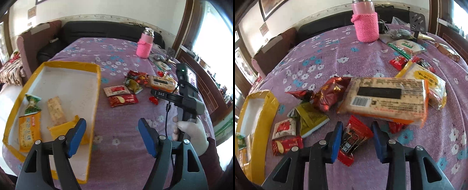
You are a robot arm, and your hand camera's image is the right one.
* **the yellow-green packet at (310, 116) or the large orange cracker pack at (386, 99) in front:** large orange cracker pack
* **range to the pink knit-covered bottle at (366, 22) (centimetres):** 22.4
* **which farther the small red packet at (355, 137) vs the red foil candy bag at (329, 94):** red foil candy bag
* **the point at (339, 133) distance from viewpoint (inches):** 3.7
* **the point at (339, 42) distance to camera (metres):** 0.329
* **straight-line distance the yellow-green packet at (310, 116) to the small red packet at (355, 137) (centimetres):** 7.4
